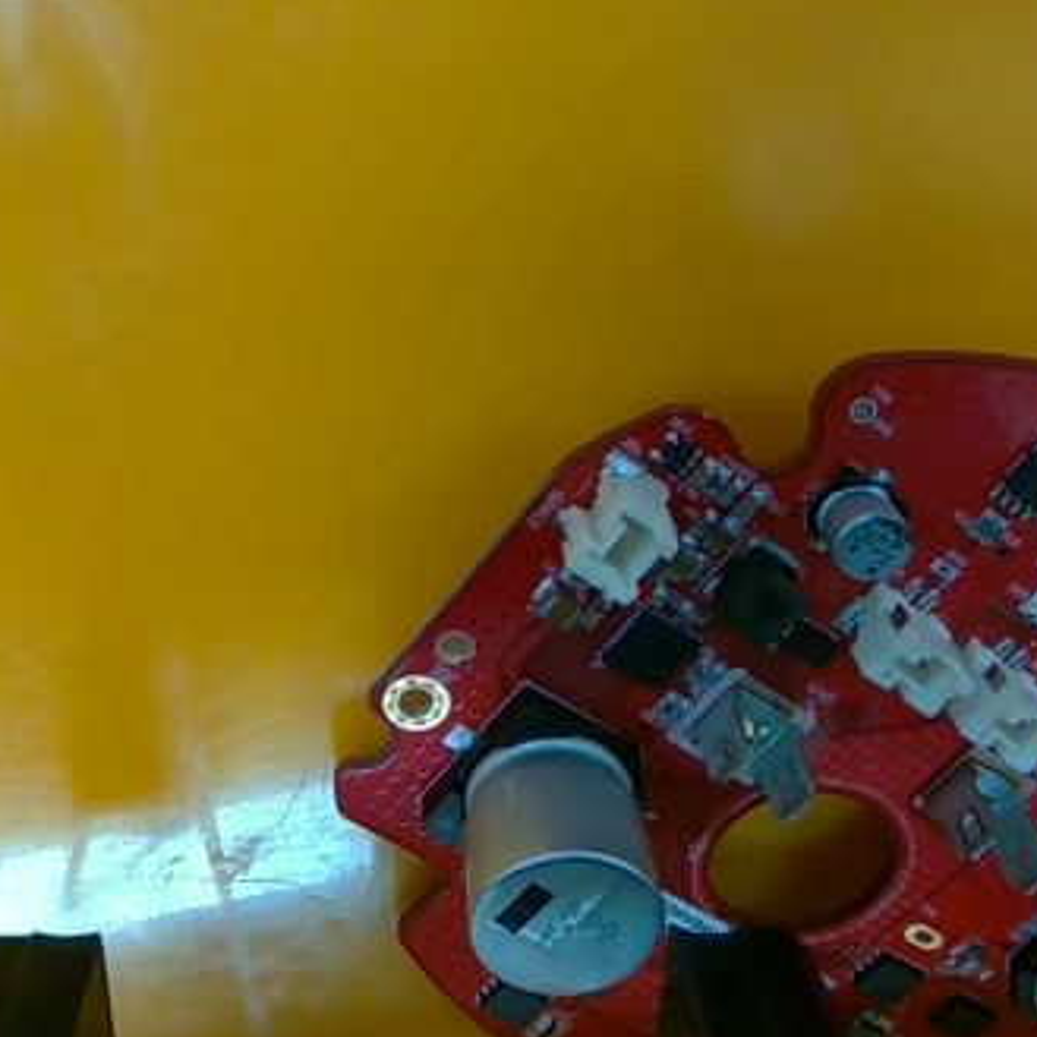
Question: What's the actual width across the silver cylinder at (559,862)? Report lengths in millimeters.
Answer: 15 mm

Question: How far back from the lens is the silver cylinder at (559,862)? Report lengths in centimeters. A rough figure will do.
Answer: 10 cm

